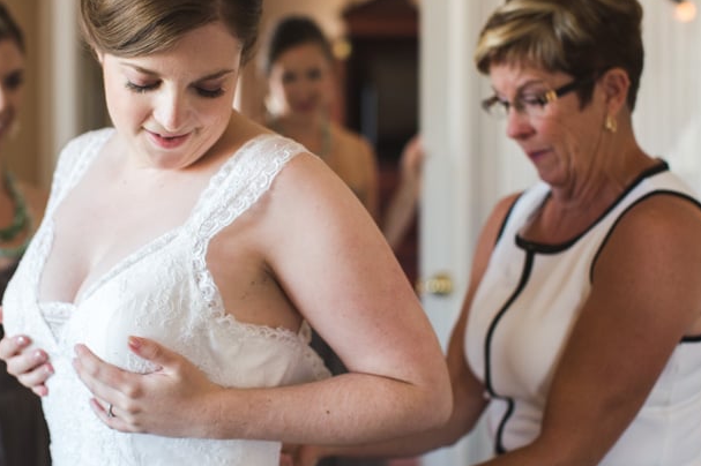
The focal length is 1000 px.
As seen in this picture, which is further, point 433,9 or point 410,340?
point 433,9

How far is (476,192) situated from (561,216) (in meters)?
1.15

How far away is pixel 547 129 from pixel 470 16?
123 cm

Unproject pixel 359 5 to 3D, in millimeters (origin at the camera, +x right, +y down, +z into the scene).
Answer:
(50, -1241, 5426)

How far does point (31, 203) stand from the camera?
2.23 metres

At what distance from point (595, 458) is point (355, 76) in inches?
169

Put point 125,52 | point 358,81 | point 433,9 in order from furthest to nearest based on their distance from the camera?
point 358,81, point 433,9, point 125,52

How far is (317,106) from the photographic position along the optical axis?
3.07 m

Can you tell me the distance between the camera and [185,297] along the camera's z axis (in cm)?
106

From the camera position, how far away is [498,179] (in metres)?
2.67

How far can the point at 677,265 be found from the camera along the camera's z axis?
1303 mm

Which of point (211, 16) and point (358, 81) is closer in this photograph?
point (211, 16)

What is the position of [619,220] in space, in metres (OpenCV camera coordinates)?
(0.36, -0.02, 1.37)

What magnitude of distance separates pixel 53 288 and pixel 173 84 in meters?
0.32

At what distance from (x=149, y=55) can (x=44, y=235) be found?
1.11 feet

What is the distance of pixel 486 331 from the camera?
153cm

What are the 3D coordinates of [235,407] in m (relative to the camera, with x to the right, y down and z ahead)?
(-0.12, 0.18, 1.05)

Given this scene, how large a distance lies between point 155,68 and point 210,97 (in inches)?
2.8

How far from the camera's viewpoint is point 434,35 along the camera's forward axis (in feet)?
8.66

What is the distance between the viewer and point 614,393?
132cm

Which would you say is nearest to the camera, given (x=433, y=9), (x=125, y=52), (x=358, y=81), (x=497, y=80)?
(x=125, y=52)

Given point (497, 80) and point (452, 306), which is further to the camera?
point (452, 306)

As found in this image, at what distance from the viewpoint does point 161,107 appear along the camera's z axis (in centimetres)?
104
